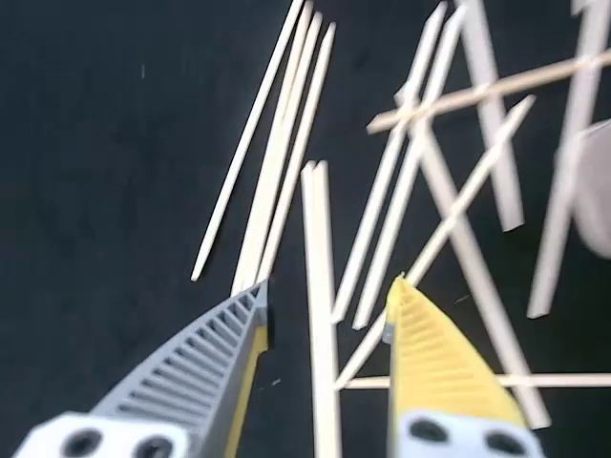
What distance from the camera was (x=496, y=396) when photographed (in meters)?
0.085

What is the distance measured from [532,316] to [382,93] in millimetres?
149

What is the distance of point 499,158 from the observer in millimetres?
243

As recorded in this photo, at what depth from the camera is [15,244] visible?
28.2 cm

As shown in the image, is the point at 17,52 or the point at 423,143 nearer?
the point at 423,143

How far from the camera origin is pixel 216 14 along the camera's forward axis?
27.9 centimetres

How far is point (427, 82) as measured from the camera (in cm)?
25.2

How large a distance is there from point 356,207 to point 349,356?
0.278 ft

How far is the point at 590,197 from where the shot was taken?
22.9 centimetres

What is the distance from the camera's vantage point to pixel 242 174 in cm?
26.4

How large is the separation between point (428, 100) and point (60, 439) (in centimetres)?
23.7

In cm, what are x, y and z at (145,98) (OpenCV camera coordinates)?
(-9.6, -8.0, 27.9)

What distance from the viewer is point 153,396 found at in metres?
0.086

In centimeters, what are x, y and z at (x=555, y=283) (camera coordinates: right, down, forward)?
(13.9, 3.3, 23.3)

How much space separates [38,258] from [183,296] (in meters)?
0.100

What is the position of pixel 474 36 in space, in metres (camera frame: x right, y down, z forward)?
(0.104, -0.108, 0.252)

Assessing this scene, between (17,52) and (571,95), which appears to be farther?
(17,52)

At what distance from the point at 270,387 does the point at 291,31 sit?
8.46 inches

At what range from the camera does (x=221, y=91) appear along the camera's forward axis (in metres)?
0.272

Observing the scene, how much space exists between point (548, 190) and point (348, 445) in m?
0.178
